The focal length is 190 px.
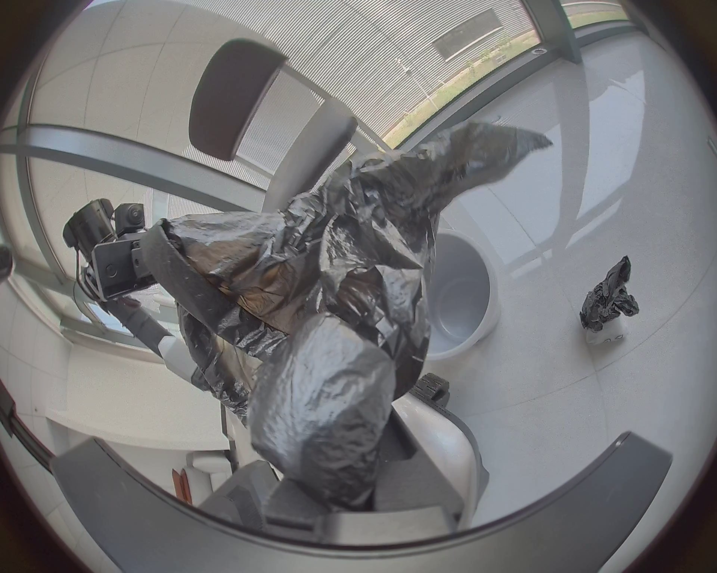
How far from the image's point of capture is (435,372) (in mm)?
490

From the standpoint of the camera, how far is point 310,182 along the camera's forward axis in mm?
311

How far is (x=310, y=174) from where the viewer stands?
0.297m
